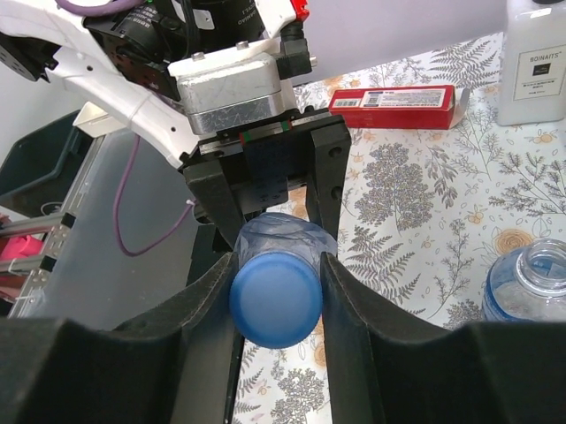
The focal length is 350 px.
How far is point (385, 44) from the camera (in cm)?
65.2
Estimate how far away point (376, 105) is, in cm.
53.5
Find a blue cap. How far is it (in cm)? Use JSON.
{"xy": [276, 291], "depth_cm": 11.9}
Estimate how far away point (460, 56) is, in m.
0.57
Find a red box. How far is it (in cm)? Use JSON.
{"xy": [403, 108], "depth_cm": 51.0}
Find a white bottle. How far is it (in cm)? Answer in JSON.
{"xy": [533, 72], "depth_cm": 39.3}
